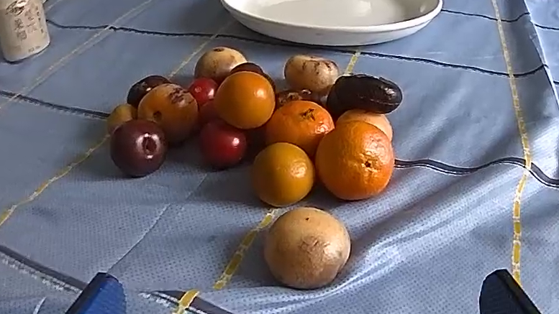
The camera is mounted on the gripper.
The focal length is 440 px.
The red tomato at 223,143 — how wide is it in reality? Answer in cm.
3
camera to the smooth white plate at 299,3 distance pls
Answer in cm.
52
